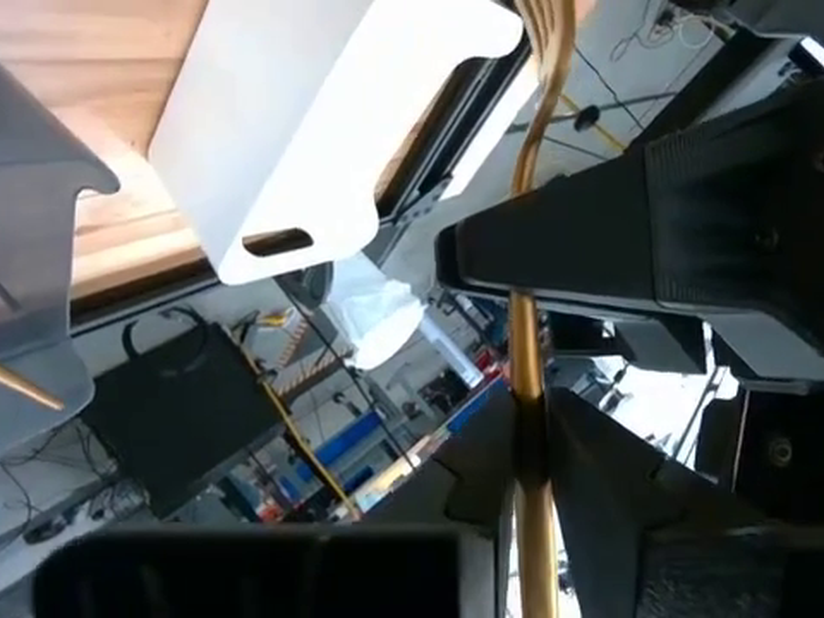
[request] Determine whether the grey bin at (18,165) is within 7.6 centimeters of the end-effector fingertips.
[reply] No
